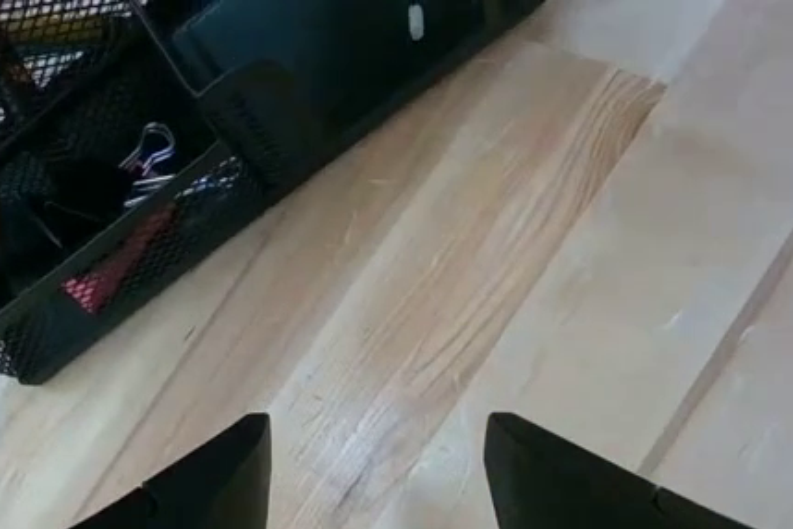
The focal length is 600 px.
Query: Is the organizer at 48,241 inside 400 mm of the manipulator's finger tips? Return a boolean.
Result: true
